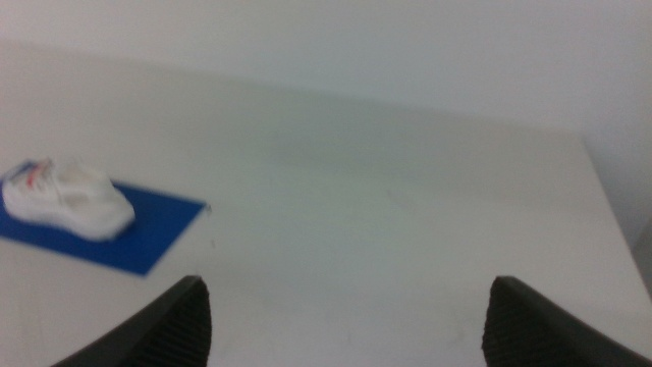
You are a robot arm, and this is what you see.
What forward distance along the tool axis separates the fingertips from the shoe @ (66, 199) in cm?

around 26.4 cm

Side offset from my fingertips to the shoe @ (66, 199) in cm?

left: 22.9 cm

